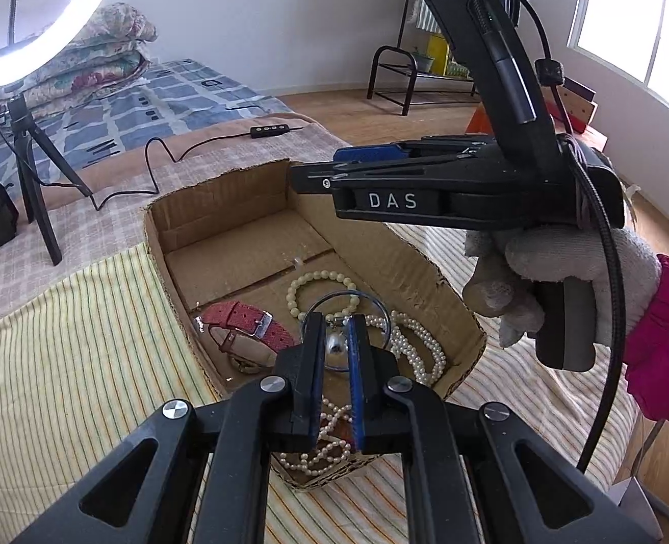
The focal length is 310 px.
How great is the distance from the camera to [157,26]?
3.085 ft

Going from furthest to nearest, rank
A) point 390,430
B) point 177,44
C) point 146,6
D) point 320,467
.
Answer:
point 177,44 → point 146,6 → point 320,467 → point 390,430

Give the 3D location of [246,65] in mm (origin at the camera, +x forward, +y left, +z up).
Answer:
(1378, 480, 1102)

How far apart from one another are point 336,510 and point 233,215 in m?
0.279

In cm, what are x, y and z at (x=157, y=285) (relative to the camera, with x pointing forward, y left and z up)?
(26.1, 16.5, -1.6)

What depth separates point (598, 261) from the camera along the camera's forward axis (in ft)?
0.290

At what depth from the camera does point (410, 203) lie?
0.112m

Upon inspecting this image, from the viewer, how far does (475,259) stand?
0.339 metres

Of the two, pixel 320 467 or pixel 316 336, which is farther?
pixel 320 467

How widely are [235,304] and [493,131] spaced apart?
0.170 m

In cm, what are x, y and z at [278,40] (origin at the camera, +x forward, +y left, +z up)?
(137.2, 31.3, 126.6)

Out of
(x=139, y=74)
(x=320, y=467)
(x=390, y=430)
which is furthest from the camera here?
(x=139, y=74)

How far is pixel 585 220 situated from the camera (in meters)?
0.087

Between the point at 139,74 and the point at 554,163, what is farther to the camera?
the point at 139,74

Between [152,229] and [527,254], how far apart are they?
0.273 meters

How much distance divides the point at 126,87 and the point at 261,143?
761 mm

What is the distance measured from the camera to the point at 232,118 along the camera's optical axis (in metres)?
0.580

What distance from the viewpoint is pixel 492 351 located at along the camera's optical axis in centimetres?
25.8

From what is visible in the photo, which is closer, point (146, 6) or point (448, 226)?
point (448, 226)

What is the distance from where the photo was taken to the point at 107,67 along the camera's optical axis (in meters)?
0.648

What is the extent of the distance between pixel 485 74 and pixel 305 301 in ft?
0.728

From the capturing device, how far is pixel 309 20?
136.8cm

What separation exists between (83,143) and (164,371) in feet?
2.004
